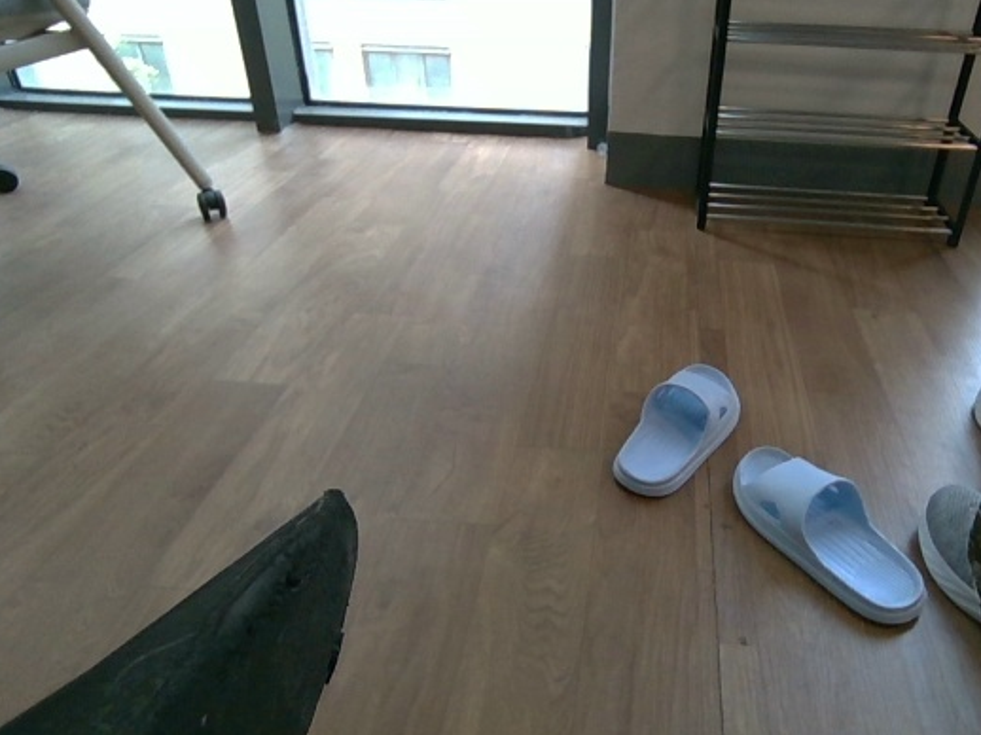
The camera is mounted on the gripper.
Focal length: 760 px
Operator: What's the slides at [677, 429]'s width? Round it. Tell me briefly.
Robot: The true width of the slides at [677, 429] is 10 cm.
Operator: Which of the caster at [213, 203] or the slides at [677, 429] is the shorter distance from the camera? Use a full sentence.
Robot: Looking at the caster at [213, 203] and the slides at [677, 429], what sits nearer the lens is the slides.
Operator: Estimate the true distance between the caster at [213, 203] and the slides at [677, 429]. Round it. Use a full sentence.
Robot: Measured in 3D, the distance from the caster at [213, 203] to the slides at [677, 429] is 113 cm.
